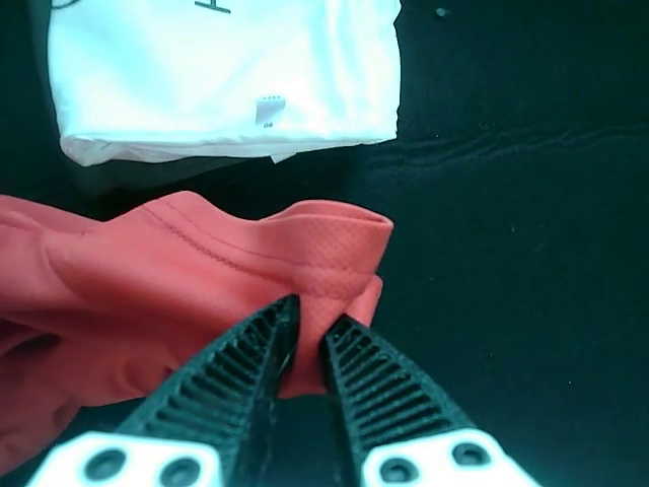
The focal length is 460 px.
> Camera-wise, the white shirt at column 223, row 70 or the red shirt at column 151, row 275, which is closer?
red shirt
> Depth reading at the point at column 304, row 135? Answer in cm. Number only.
21.8
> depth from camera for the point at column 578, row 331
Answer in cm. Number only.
31.1
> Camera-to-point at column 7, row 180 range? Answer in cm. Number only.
22.4
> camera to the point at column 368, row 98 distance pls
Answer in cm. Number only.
23.2
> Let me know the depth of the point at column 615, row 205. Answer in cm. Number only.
33.7
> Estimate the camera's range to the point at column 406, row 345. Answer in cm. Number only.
27.2
